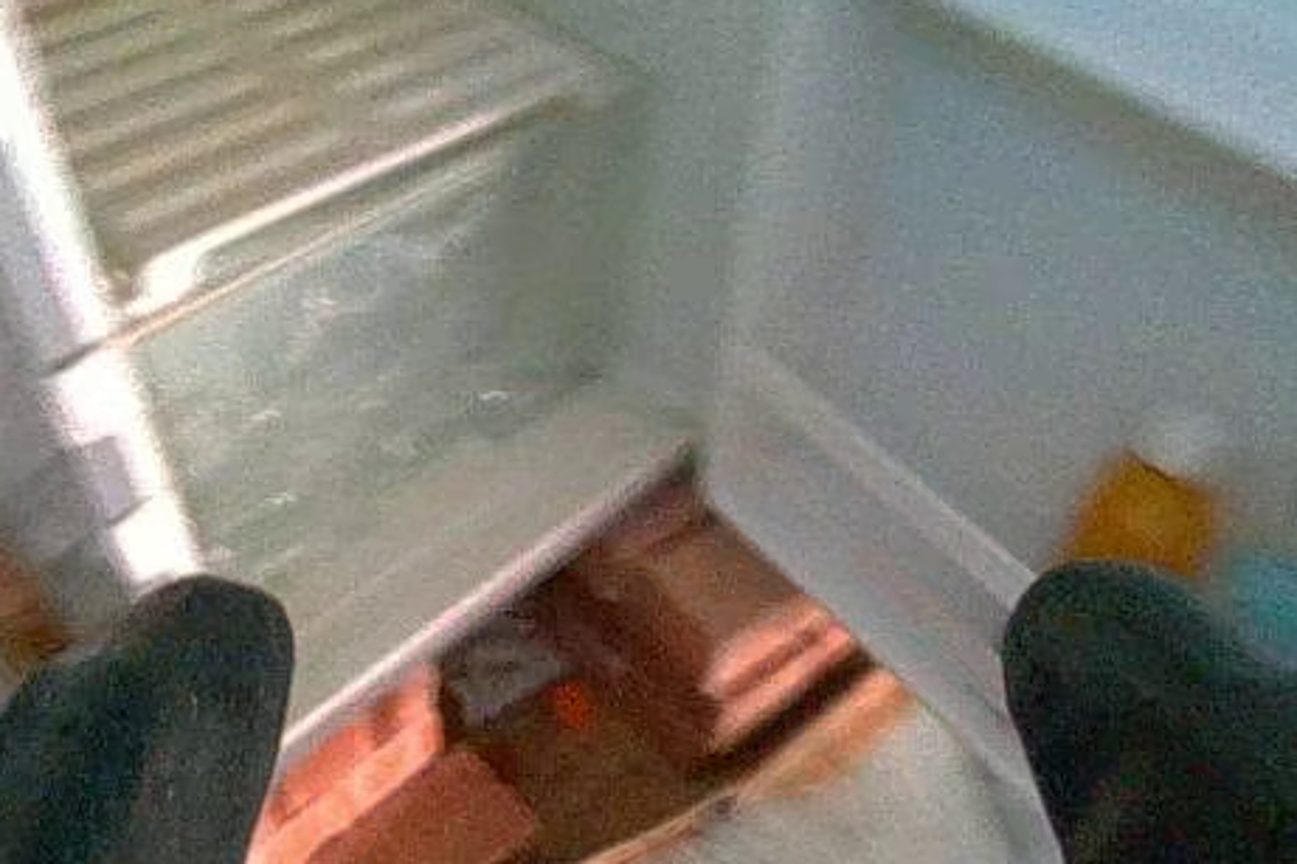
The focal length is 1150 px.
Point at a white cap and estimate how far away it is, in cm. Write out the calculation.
Position in the image: (1177, 443)
Edges: (1167, 474), (1198, 411)
Apparent size = sqrt((1198 - 1167)^2 + (474 - 411)^2) = 70 px
Physical size: about 2.5 cm
Depth = focal length * physical size / apparent size = 1150 * 2.5 / 70 = 41.1 cm
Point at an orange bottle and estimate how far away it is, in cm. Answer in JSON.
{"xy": [1152, 507], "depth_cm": 42.9}
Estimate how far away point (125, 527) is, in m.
0.41
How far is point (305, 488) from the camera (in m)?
0.63
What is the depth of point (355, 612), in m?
0.64
